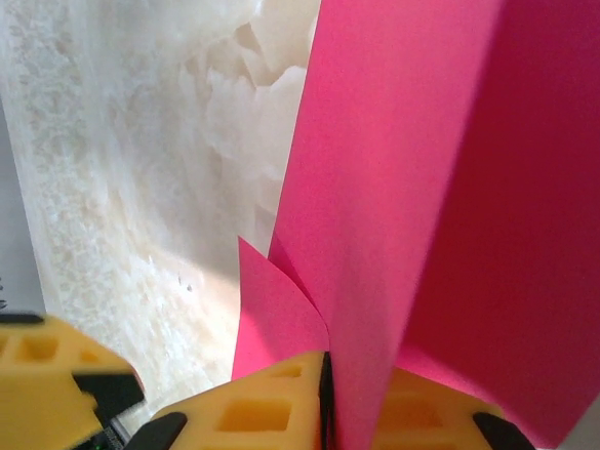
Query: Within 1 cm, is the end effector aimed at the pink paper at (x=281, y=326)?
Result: No.
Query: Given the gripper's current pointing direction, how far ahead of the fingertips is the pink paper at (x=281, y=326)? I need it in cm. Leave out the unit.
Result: 3.7
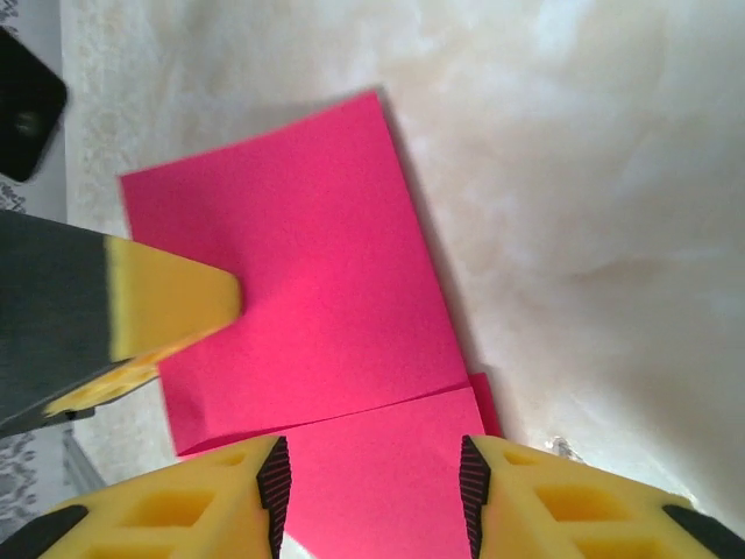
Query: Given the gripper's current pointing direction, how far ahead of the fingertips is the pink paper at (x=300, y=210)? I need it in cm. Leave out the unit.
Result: 8.1
